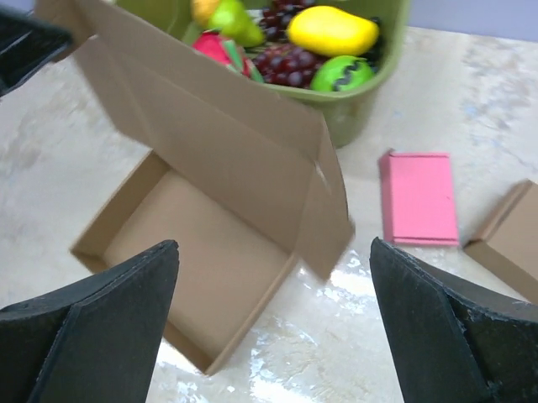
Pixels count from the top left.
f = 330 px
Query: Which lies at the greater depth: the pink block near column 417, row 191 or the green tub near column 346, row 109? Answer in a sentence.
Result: Of the pink block near column 417, row 191 and the green tub near column 346, row 109, the one farther from the camera is the pink block.
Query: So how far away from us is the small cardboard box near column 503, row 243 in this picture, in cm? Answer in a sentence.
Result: The camera is separated from the small cardboard box near column 503, row 243 by 38.0 cm.
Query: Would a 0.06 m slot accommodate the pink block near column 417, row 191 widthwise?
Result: No
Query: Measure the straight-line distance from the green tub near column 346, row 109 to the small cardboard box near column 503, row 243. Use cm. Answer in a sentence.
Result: The Euclidean distance from the green tub near column 346, row 109 to the small cardboard box near column 503, row 243 measures 24.0 cm.
